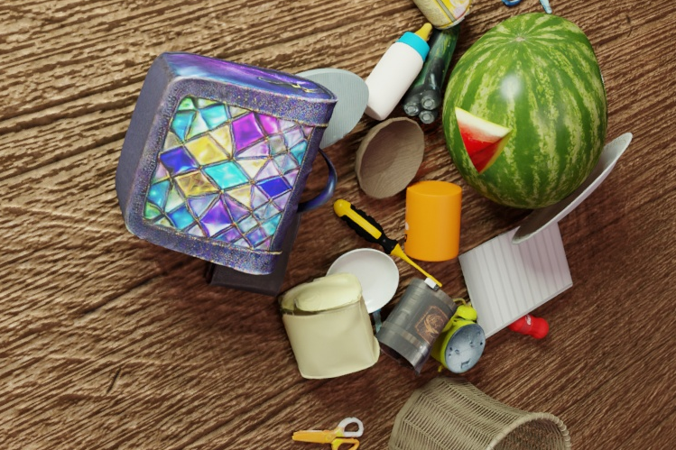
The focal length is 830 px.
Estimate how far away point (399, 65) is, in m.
1.051
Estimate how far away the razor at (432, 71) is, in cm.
111.0
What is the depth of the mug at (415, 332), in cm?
120.2
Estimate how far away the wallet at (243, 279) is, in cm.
102.1
